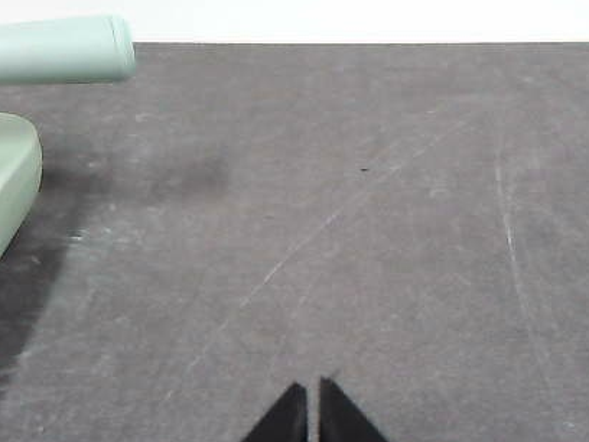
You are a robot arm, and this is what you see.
Q1. Checking: how far is pixel [173, 188] from my camera right now?
[A] 42.8 centimetres
[B] 65.7 centimetres
[C] 100.9 centimetres
A1. A

Q2. How far does pixel [347, 240] lie from the point of view of this shot?
[A] 37.7 centimetres
[B] 78.9 centimetres
[C] 18.0 centimetres
[D] 8.6 centimetres
A2. A

Q3. 40 centimetres: is pixel [244, 360] farther than that from the camera?
[A] Yes
[B] No
A3. B

Q4. How far away from the viewer does pixel [97, 386] sit?
[A] 17.5 centimetres
[B] 27.8 centimetres
A4. B

Q5. Please report the distance between the lens and pixel [110, 263].
[A] 35.5 centimetres
[B] 69.4 centimetres
A5. A

Q6. Is pixel [448, 266] at less than 60 centimetres from the camera?
[A] No
[B] Yes
A6. B

Q7. Camera distance of pixel [505, 396]?
[A] 45.9 centimetres
[B] 16.4 centimetres
[C] 27.4 centimetres
A7. C

